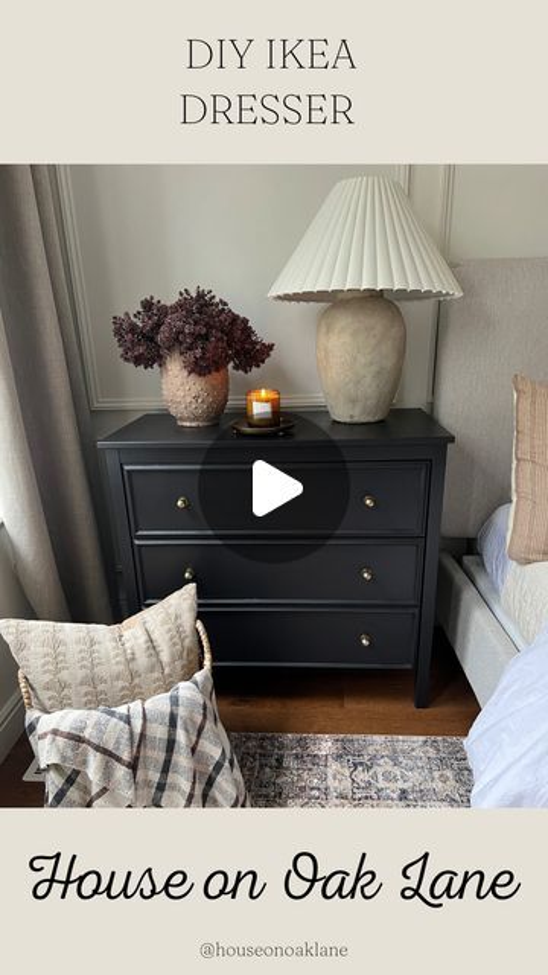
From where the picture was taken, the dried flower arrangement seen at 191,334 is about 191.1cm away.
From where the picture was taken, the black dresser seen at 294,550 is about 202.9cm away.
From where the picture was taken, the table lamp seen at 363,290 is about 187.8cm away.
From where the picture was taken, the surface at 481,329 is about 219.1cm away.
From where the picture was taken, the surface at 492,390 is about 224.0cm away.
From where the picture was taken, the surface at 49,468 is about 226.5cm away.
